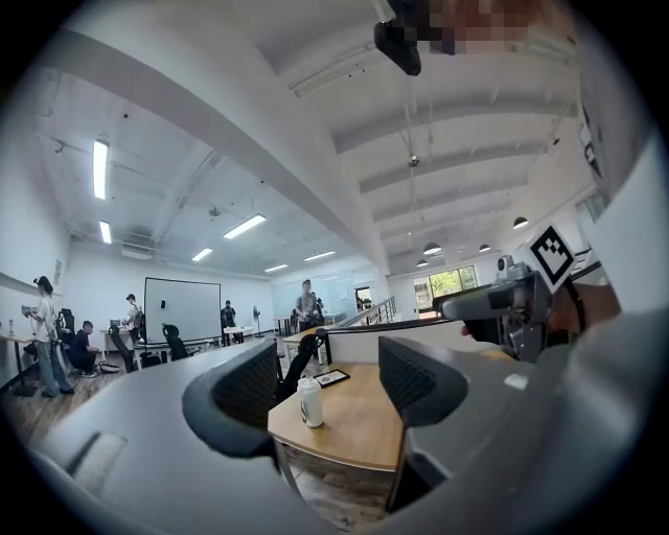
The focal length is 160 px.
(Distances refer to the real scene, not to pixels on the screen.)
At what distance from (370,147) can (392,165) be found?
803mm

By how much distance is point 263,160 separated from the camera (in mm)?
873

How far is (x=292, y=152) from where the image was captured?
108.5 cm

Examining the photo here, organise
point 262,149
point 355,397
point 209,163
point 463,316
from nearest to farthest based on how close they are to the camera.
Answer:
point 463,316 → point 355,397 → point 262,149 → point 209,163

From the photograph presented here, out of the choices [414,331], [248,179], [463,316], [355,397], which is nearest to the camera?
[463,316]

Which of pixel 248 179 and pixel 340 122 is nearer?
pixel 340 122

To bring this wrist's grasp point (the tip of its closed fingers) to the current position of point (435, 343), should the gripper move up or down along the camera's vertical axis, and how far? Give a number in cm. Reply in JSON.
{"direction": "down", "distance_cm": 48.5}

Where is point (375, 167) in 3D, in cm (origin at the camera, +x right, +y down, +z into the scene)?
(98.0, -219.8, 312.7)

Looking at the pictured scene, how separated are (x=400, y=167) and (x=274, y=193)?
2966mm

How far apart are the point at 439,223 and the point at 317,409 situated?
6.65m

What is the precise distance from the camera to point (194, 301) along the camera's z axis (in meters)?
2.01

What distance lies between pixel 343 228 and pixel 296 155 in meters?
1.13

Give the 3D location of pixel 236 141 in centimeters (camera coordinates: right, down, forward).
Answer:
(-54.9, -72.0, 68.8)

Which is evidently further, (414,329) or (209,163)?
(209,163)

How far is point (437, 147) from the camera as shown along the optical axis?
2.50 meters

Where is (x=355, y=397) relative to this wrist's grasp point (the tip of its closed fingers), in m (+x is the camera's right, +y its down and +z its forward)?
(0.113, 0.612, 0.545)

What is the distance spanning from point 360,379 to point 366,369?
14.7 cm

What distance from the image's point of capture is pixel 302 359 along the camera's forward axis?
1222 millimetres

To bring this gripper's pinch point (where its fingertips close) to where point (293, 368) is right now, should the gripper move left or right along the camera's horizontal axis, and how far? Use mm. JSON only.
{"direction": "left", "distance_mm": 313}

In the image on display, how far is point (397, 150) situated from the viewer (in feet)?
8.71

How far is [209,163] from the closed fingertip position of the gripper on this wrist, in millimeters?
3186

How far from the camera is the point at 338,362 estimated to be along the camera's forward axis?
1165mm

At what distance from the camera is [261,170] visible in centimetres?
95.4

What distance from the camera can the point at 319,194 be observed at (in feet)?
4.66

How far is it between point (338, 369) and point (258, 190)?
354.2cm

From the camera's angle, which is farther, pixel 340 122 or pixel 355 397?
pixel 340 122

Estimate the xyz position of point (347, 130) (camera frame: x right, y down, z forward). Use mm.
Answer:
(258, -2233, 2111)
